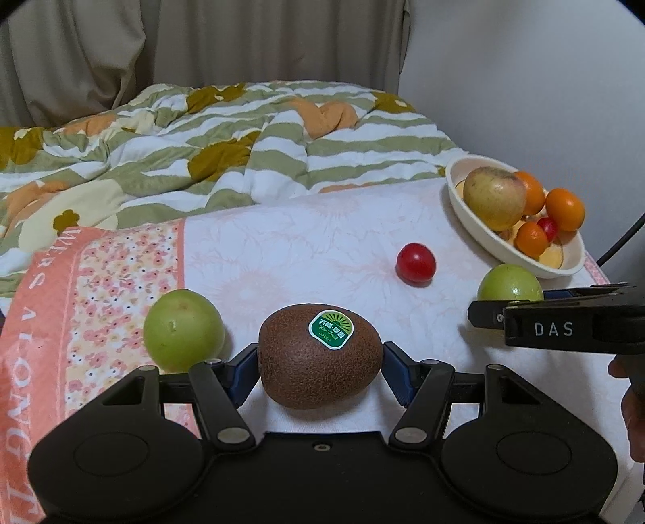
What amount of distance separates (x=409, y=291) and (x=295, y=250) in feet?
0.318

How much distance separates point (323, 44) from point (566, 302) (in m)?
1.396

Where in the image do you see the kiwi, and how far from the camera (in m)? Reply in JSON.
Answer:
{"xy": [320, 354], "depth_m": 0.123}

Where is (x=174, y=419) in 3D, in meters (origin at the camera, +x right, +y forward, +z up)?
(-0.091, 0.155, -0.084)

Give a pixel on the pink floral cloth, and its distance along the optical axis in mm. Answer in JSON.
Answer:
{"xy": [282, 242], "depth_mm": 249}

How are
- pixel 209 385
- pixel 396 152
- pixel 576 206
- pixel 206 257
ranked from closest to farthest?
pixel 209 385 → pixel 206 257 → pixel 576 206 → pixel 396 152

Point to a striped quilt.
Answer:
[242,141]

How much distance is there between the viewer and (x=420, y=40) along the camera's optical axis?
89.9cm

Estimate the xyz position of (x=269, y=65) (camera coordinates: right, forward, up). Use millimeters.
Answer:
(-233, 1031, 922)

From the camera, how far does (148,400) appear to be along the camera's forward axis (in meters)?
0.072

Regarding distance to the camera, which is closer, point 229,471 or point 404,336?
point 229,471

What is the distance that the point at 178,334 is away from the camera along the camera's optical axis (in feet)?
0.489

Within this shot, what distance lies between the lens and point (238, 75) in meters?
1.035

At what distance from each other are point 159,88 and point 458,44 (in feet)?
3.686

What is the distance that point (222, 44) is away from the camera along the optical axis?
0.892 metres

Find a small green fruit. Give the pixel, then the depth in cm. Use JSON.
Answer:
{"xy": [183, 330], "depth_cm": 15.1}

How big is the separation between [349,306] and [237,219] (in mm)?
127

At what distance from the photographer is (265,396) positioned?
17.3 centimetres

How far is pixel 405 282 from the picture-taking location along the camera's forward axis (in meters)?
0.238

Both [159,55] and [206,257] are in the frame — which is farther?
[159,55]

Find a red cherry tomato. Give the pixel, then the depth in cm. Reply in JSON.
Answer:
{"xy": [416, 264], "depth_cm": 22.5}

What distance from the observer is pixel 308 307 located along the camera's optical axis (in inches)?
5.53
